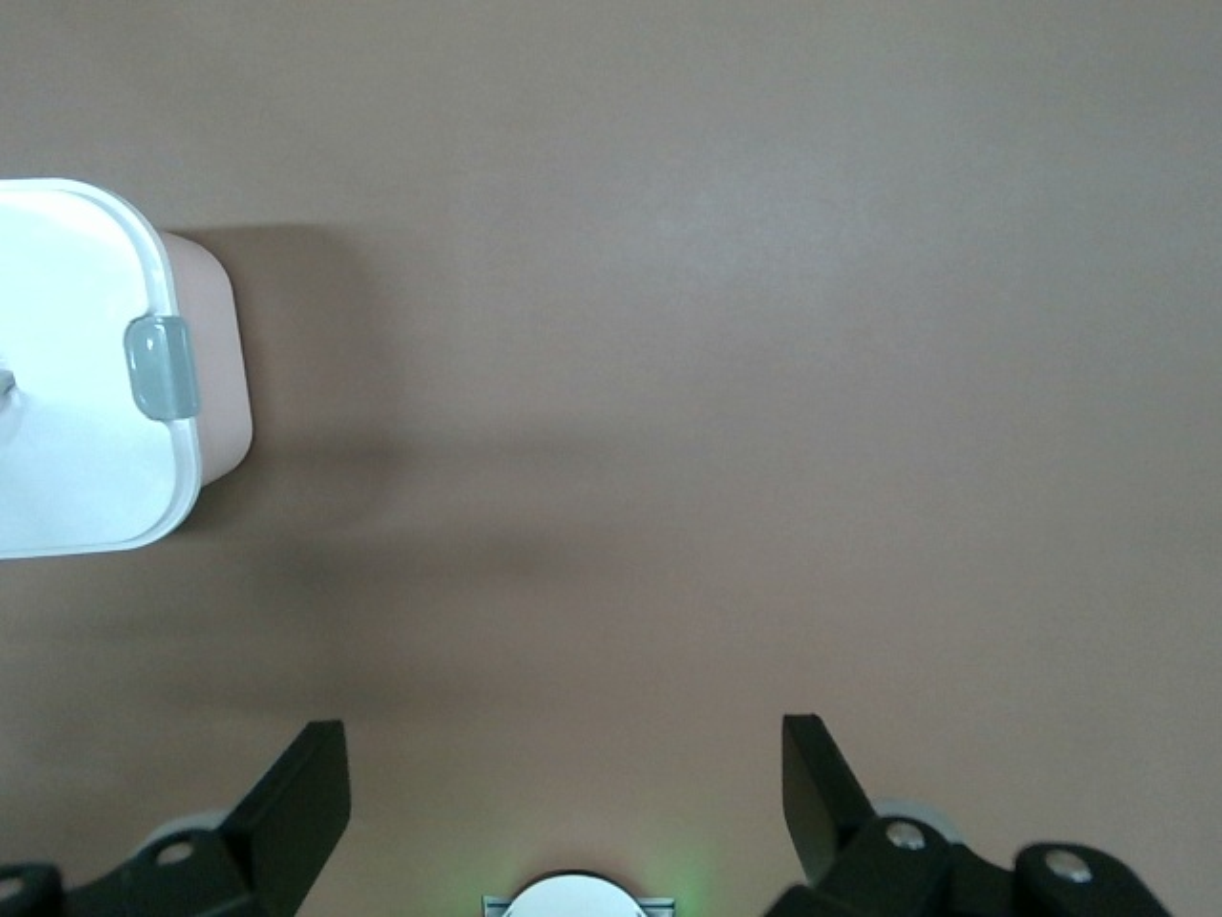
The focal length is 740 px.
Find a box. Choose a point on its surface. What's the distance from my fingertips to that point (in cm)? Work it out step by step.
Where the fingertips would meet: at (566, 730), depth ≈ 16.4 cm
Box: at (207, 365), depth ≈ 52.9 cm
Ahead = object depth - fingertip depth = 52.9 - 16.4 = 36.5 cm
Right of the fingertips ≈ -28.3 cm
Down from the fingertips ≈ -12.8 cm
Straight-line distance = √(ahead² + right² + down²) = √(36.5² + (-28.3)² + (-12.8)²) = 47.9 cm
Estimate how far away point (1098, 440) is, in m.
0.62
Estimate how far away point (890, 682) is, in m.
0.67
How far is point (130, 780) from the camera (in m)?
0.70
